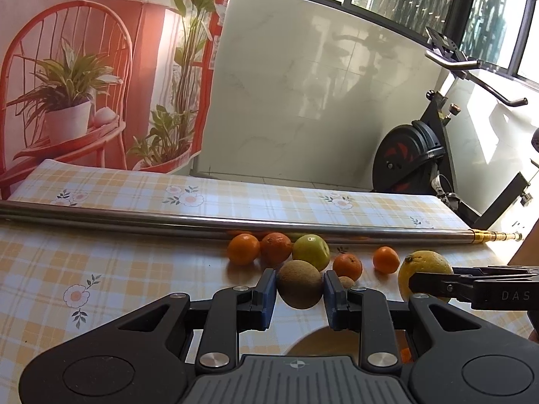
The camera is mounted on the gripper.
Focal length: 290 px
Taking min over x of the image's centre point and the large yellow fruit at 422,261, which would be picked, the centre or the object?
=> The centre.
Which one, the smooth orange at 243,249 or the large yellow fruit at 422,261, is not the leftmost of the two?
=> The large yellow fruit.
Would the camera flash's light be weaker by the time it reached the large yellow fruit at 422,261 than at the brown fruit at 300,280?
=> Yes.
A robot ignoring depth compares the image sizes of the smooth orange at 243,249 and the brown fruit at 300,280. Would it underestimate or overestimate the true size of the smooth orange at 243,249 relative to the brown fruit at 300,280?
=> Underestimate.
